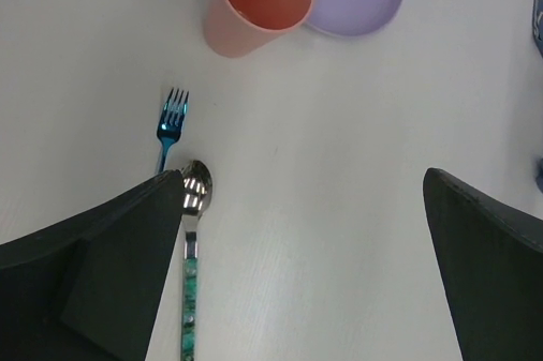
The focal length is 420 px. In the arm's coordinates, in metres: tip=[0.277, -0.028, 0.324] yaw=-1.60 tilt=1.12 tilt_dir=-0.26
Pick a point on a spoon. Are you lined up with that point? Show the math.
Spoon: at (197, 175)
Where the gripper would land if lowered straight down: (175, 198)
Gap right in the image ≈ 0.016 m
Gap up in the image ≈ 0.023 m
Image right, in the arm's axes = (cos(yaw), sin(yaw)) = (cos(-1.60), sin(-1.60)) = (-0.029, -1.000)
Image up, in the arm's axes = (-sin(yaw), cos(yaw)) = (1.000, -0.029)
Move = gap right × image right + gap up × image up = 0.016 × (-0.029, -1.000) + 0.023 × (1.000, -0.029) = (0.023, -0.017) m
Goal = tip + move = (0.277, -0.028) + (0.023, -0.017) = (0.300, -0.045) m
Length of the move = √(0.023² + (-0.017)²) = 0.029 m
Lined up (within 0.02 m)? 0.029 ≥ 0.02, so no
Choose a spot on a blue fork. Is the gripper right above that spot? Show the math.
Blue fork: at (171, 121)
Where the gripper would land if lowered straight down: (175, 198)
Gap right in the image ≈ -0.010 m
Gap up in the image ≈ 0.079 m
Image right, in the arm's axes = (cos(yaw), sin(yaw)) = (cos(-1.60), sin(-1.60)) = (-0.029, -1.000)
Image up, in the arm's axes = (-sin(yaw), cos(yaw)) = (1.000, -0.029)
Move = gap right × image right + gap up × image up = -0.010 × (-0.029, -1.000) + 0.079 × (1.000, -0.029) = (0.079, 0.008) m
Goal = tip + move = (0.277, -0.028) + (0.079, 0.008) = (0.356, -0.020) m
Length of the move = √(0.079² + 0.008²) = 0.079 m
Lined up (within 0.02 m)? 0.079 ≥ 0.02, so no
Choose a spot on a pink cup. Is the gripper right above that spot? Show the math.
Pink cup: at (262, 0)
Where the gripper would land if lowered straight down: (175, 198)
Gap right in the image ≈ 0.070 m
Gap up in the image ≈ 0.209 m
Image right, in the arm's axes = (cos(yaw), sin(yaw)) = (cos(-1.60), sin(-1.60)) = (-0.029, -1.000)
Image up, in the arm's axes = (-sin(yaw), cos(yaw)) = (1.000, -0.029)
Move = gap right × image right + gap up × image up = 0.070 × (-0.029, -1.000) + 0.209 × (1.000, -0.029) = (0.207, -0.076) m
Goal = tip + move = (0.277, -0.028) + (0.207, -0.076) = (0.484, -0.104) m
Length of the move = √(0.207² + (-0.076)²) = 0.221 m
Lined up (within 0.02 m)? 0.221 ≥ 0.02, so no
